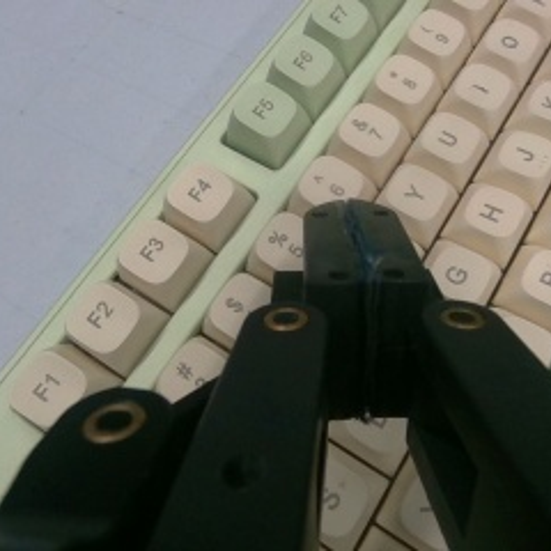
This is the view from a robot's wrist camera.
1. To slide the key near (113, 322) toward the centre of the photo, which side of it should I push, right or left?
left
2. Which of the image's two halves, left or right, should you print if you want the key near (113, 322) in the print?
left
